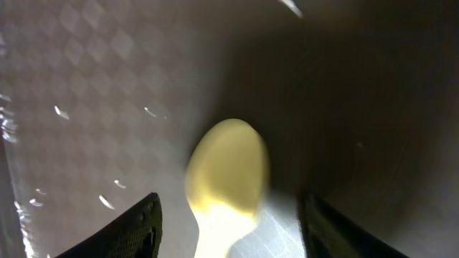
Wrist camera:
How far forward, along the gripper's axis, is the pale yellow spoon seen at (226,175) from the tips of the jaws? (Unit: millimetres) 9 mm
